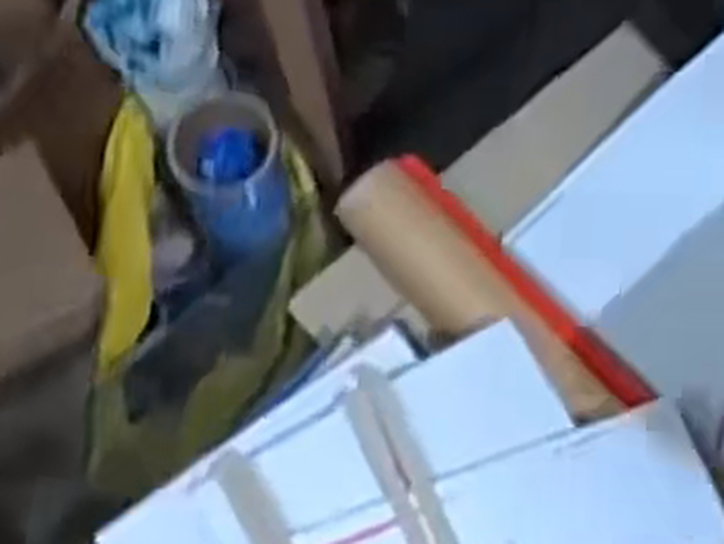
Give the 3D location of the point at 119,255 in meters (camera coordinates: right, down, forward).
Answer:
(-0.164, -0.011, 0.881)

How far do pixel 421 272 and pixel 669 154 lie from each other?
0.184m

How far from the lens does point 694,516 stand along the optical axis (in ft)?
2.350

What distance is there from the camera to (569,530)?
0.714m

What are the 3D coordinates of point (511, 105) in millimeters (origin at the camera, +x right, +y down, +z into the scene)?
(109, -120, 914)

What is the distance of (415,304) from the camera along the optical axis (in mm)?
839

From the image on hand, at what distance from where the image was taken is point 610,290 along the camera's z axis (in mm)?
814

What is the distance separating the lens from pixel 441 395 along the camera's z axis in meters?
0.741

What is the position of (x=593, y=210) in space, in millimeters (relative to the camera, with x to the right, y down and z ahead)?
(156, -41, 844)

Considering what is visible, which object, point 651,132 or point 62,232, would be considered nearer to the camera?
point 62,232

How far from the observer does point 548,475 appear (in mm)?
726

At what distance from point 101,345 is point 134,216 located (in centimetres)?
9.9

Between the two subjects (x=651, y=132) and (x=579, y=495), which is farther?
(x=651, y=132)

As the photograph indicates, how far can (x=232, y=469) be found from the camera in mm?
730

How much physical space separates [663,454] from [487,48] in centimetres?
31.1

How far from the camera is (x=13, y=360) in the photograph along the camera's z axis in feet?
2.346

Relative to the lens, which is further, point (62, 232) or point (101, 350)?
point (101, 350)

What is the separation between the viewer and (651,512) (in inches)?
28.26

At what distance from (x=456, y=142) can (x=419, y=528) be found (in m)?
0.303

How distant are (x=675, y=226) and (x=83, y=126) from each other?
40.1 cm

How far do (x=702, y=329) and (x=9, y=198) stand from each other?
42.8cm
